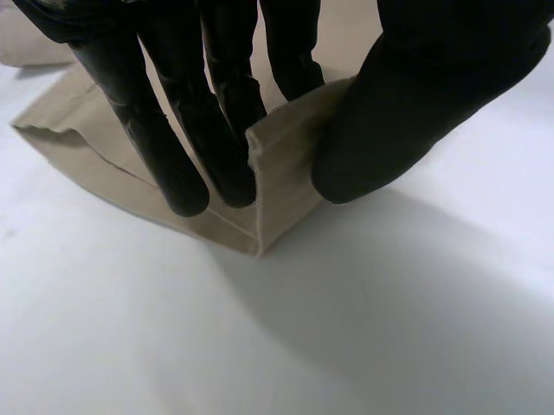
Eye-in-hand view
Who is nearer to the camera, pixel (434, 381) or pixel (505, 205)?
Pixel (434, 381)
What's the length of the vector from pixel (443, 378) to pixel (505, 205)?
0.110 m
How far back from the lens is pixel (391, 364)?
0.173 m
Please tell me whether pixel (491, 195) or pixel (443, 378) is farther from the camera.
Pixel (491, 195)
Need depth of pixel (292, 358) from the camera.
0.182 m
